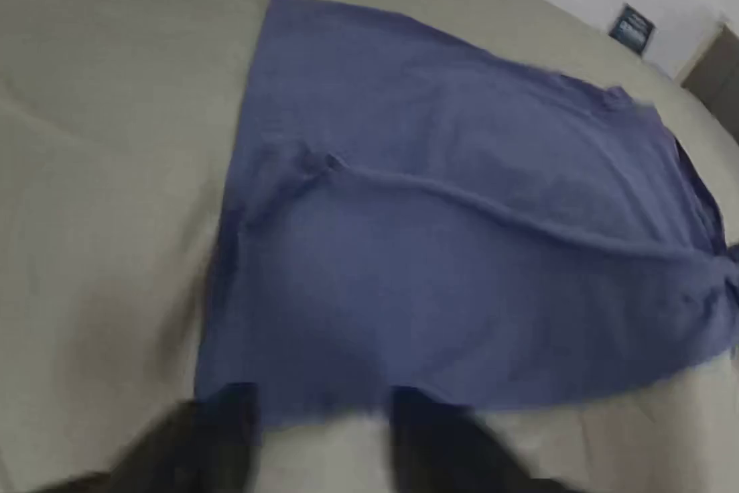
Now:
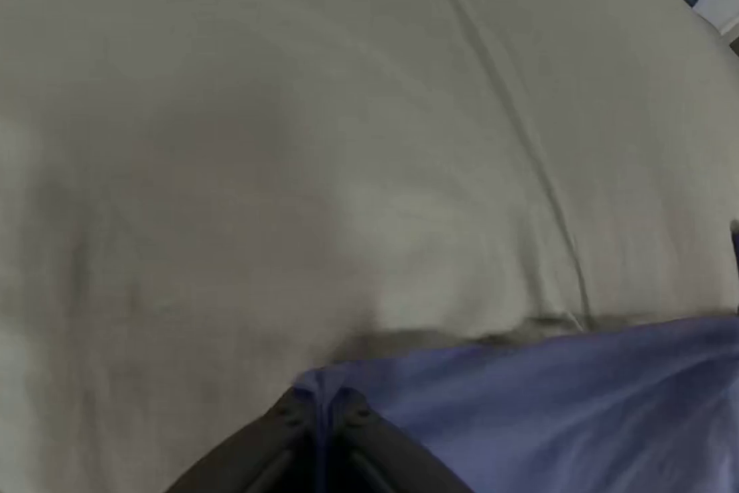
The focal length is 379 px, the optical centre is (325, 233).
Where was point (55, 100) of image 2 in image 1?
[225, 32]
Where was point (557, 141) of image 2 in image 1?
[482, 84]
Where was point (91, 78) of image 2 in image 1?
[243, 28]
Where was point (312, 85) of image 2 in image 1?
[351, 45]
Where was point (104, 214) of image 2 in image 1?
[258, 68]
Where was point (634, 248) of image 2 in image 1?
[544, 138]
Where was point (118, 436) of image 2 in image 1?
[260, 139]
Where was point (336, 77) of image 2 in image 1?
[361, 44]
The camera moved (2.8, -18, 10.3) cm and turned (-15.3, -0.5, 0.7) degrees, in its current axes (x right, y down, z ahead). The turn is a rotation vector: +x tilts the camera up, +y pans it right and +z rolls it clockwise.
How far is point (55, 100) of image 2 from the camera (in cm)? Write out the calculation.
Match in image 1: (225, 32)
Lens distortion: too large to triangulate
Depth by eye ~ 12.5 cm
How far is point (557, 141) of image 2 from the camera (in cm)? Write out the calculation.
Match in image 1: (482, 84)
Lens distortion: too large to triangulate
Depth by eye ~ 18.0 cm
